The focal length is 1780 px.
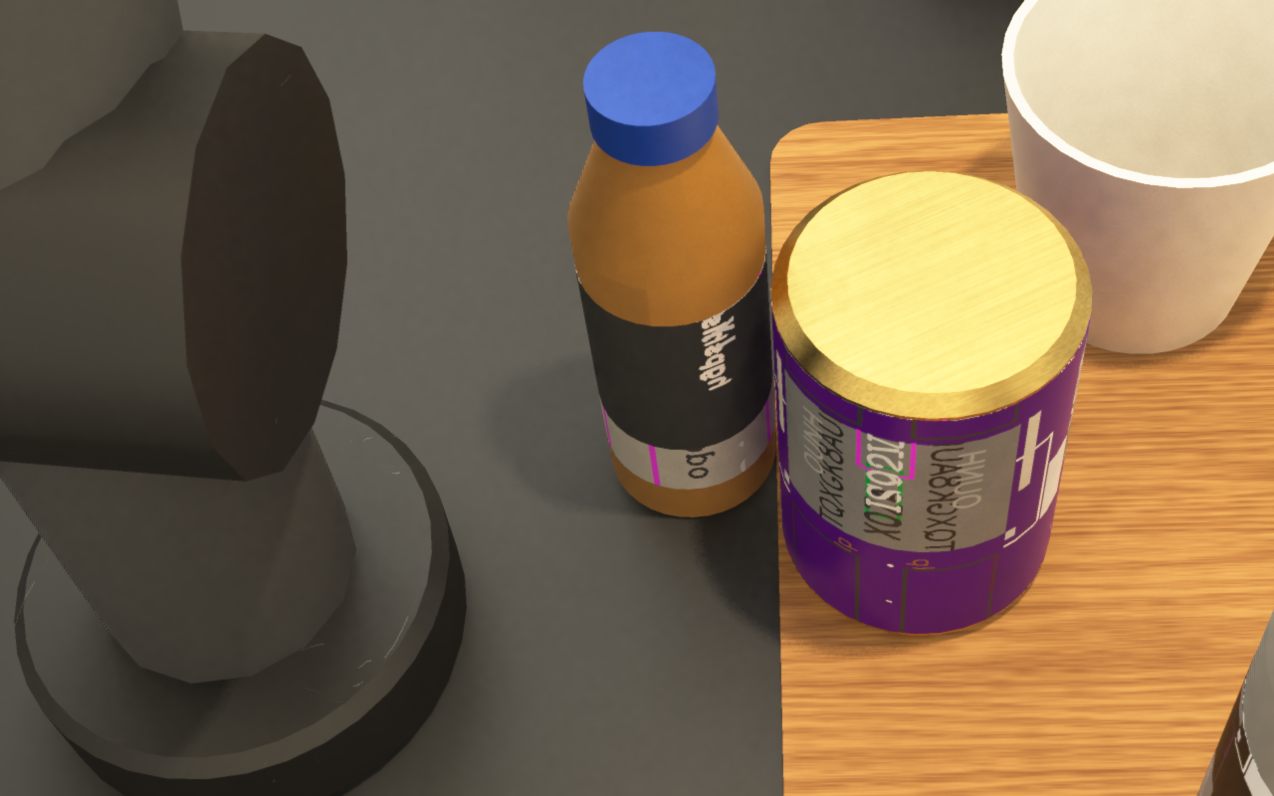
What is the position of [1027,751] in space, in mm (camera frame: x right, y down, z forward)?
(101, 91, 458)

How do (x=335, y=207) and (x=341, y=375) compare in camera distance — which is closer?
(x=335, y=207)

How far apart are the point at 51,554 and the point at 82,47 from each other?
0.20 meters

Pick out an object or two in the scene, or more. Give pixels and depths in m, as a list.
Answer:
- bottle [673,281]: 0.423 m

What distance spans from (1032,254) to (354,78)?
0.983 feet

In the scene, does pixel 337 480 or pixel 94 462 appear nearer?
pixel 94 462

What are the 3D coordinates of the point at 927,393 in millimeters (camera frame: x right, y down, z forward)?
(64, -1, 392)

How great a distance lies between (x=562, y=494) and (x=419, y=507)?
0.06m

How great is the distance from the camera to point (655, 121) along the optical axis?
0.39 metres

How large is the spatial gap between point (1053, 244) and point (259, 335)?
0.602ft

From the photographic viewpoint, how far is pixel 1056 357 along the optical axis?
39.7 cm

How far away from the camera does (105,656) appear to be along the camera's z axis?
46.1 cm

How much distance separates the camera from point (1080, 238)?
48.6 cm

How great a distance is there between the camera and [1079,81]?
1.719ft

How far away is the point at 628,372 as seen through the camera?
1.501 feet

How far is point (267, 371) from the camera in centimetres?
36.0

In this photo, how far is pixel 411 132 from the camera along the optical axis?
610 mm
